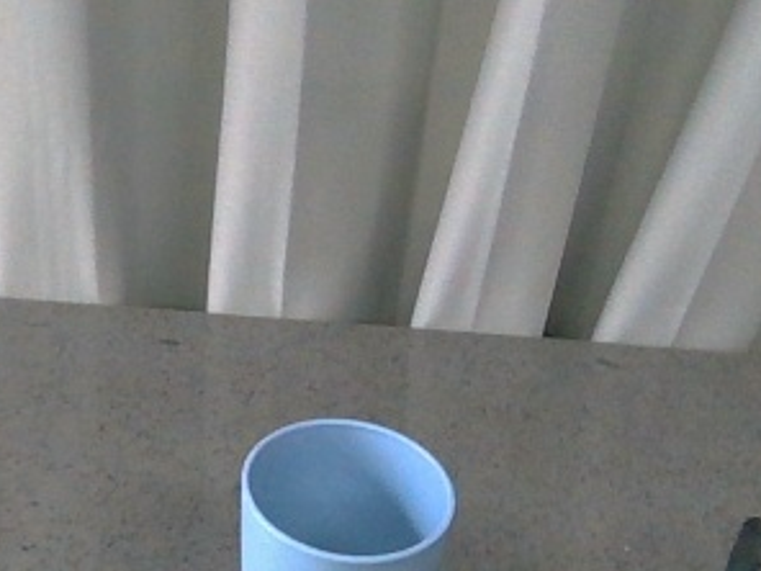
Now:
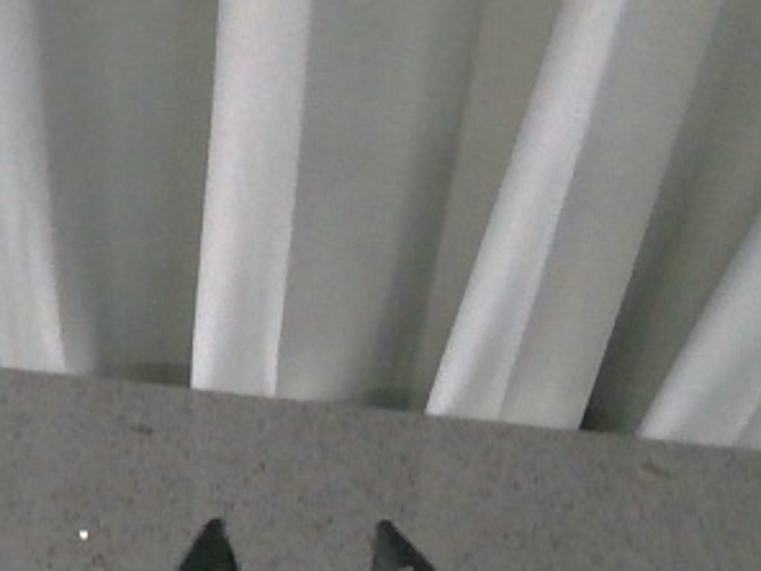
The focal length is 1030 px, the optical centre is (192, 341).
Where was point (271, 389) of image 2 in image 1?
[277, 309]
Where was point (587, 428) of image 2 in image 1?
[548, 335]
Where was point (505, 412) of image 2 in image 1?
[478, 319]
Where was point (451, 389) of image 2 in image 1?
[431, 302]
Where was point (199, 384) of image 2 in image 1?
[214, 308]
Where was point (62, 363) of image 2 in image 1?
[96, 294]
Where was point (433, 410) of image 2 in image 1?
[417, 323]
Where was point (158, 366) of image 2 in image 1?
[177, 298]
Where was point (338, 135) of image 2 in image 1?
[332, 77]
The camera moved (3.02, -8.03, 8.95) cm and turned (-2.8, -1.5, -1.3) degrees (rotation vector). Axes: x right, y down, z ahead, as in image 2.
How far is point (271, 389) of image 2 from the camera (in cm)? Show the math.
Same point in image 1: (277, 309)
Lens distortion: small
With the camera's turn undone = (277, 309) rotated by (2.8, 1.5, 1.3) degrees = (306, 261)
Disparity in y = 261 − 389 = -128 px
Pixels from centre = 261 − 341 = -80 px
Depth = (focal length × move down − pixels from centre × move ahead) / disparity = (1030 × (-8.03) − (-80) × 8.95) / (-128) = (-8270.9 − (-716)) / (-128) = -7554.9 / (-128) = 59.0 cm
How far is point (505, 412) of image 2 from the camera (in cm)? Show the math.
Same point in image 1: (478, 319)
Lens distortion: small
With the camera's turn undone = (478, 319) rotated by (2.8, 1.5, 1.3) degrees = (509, 275)
Disparity in y = 275 − 412 = -137 px
Pixels from centre = 275 − 341 = -66 px
Depth = (focal length × move down − pixels from centre × move ahead) / disparity = (1030 × (-8.03) − (-66) × 8.95) / (-137) = (-8270.9 − (-590.7)) / (-137) = -7680.2 / (-137) = 56.1 cm
